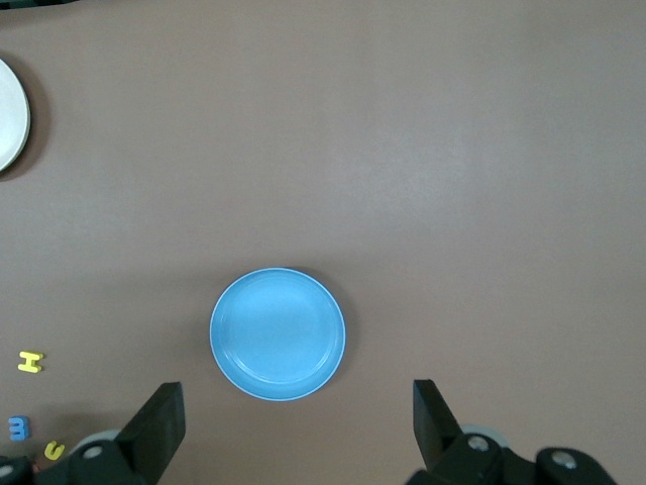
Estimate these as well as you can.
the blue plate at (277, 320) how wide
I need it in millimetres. 197 millimetres
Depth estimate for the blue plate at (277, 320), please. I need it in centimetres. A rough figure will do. 58 centimetres
